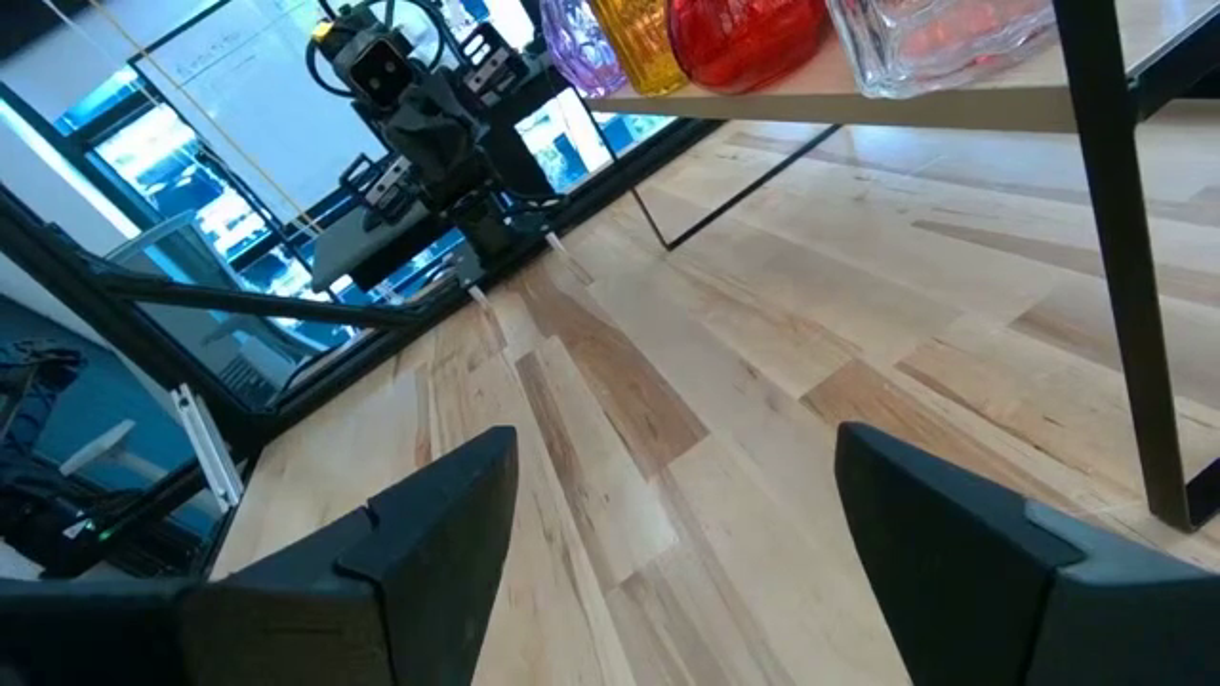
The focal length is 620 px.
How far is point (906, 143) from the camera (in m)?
0.47
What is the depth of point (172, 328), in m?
0.67
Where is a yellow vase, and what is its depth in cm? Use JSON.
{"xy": [654, 56], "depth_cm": 31.9}
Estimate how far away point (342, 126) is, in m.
2.97
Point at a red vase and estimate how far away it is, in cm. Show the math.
Pixel: (744, 40)
Endpoints: (671, 46), (816, 46)
Span in pixels = 816 − 671 = 145 px
Real span ≈ 5.9 cm
Depth = focal length × real span / span in pixels = 620 × 5.9 / 145 = 25.2 cm
